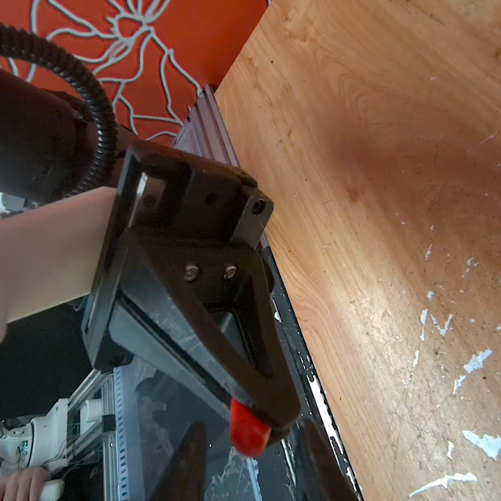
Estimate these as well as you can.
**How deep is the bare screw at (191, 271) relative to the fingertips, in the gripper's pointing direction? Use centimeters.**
It's 4.9 cm.

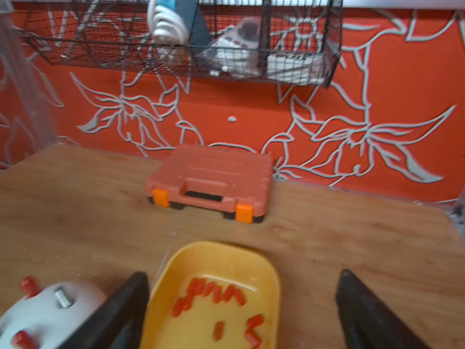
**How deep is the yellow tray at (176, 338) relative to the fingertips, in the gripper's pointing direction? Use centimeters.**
It's 11.1 cm.

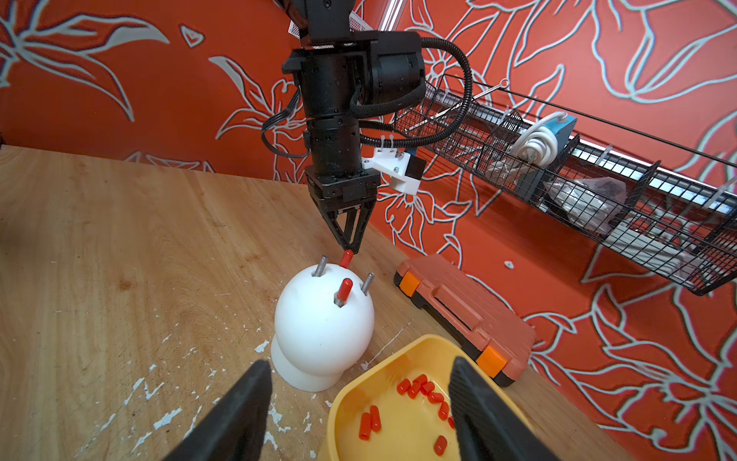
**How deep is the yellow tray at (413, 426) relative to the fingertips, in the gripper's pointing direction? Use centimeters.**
It's 11.7 cm.

